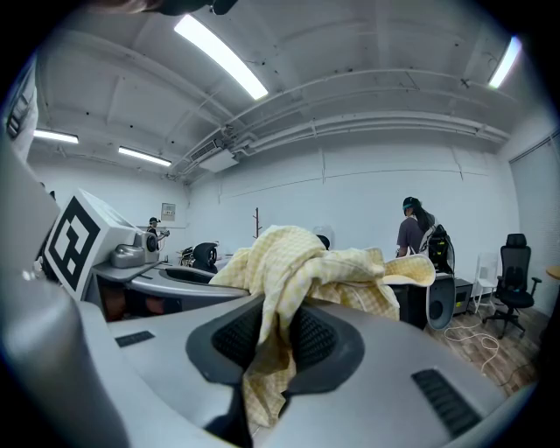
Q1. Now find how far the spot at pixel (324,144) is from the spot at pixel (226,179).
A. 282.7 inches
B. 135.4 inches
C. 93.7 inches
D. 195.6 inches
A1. C.

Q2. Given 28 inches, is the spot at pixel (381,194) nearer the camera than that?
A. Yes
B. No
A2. B.

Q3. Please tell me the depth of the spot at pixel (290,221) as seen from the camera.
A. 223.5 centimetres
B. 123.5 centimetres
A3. A.

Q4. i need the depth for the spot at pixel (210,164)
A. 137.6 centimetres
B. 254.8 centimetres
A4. B.

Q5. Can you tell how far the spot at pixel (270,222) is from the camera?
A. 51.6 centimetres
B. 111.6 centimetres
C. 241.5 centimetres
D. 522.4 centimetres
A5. C.

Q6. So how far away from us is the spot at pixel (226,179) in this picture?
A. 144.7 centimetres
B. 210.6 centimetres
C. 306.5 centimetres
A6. C.

